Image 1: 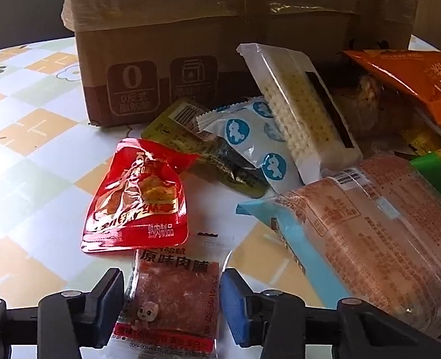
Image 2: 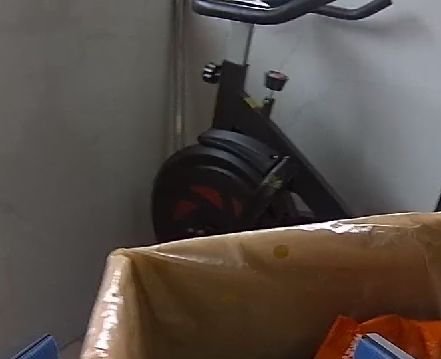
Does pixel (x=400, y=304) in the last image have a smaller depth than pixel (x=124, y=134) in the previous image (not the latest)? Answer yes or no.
No.
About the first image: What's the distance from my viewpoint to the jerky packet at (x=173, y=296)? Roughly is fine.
5 inches.
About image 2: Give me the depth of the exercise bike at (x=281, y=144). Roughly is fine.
46 inches.
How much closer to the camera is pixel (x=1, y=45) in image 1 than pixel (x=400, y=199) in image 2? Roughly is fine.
11 inches.
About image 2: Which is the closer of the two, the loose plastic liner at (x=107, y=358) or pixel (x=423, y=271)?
The loose plastic liner at (x=107, y=358).
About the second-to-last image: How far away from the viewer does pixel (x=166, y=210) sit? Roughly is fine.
7 inches.
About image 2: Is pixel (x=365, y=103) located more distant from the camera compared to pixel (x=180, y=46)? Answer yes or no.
No.
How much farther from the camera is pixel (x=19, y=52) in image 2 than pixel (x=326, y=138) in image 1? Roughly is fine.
35 inches.
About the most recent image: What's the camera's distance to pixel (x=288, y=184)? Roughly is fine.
47 inches.
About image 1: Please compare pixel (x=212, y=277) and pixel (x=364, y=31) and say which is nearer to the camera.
Pixel (x=212, y=277).
